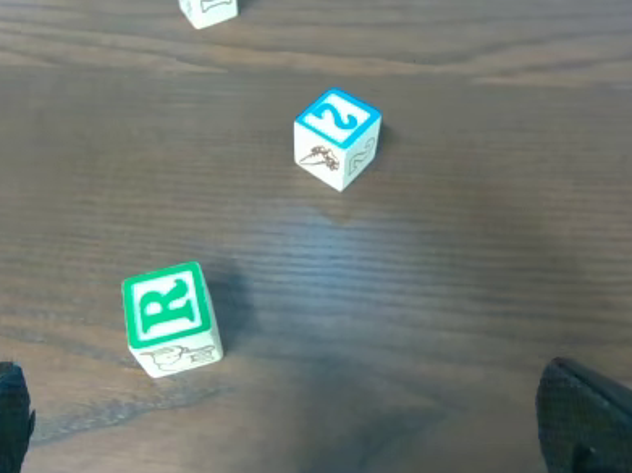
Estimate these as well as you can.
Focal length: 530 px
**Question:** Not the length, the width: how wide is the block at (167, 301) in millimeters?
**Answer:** 31 millimeters.

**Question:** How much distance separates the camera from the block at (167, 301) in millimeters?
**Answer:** 191 millimeters.

